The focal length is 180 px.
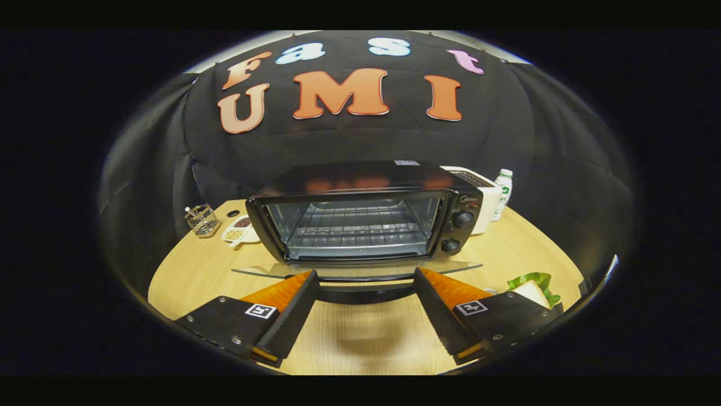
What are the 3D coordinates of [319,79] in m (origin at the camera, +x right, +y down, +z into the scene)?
(-0.180, -0.582, 0.518)

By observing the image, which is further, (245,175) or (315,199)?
(245,175)

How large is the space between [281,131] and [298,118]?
0.321ft

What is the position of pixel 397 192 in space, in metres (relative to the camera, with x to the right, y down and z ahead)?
(0.045, -0.029, 0.260)

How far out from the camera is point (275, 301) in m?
0.09

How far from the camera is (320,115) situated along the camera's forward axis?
0.62 m

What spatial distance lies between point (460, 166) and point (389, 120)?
38.3 cm

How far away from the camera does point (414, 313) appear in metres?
0.25

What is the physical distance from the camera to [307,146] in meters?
0.69

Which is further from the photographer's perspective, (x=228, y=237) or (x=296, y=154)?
(x=296, y=154)

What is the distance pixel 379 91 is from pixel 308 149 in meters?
0.39

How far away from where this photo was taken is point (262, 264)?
1.172ft

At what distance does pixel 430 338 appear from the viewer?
0.669 feet

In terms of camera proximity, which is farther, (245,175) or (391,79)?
(245,175)

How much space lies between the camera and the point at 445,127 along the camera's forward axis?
63.2 centimetres

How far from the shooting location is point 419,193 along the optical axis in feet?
0.86

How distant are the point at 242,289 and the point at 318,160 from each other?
62.0cm
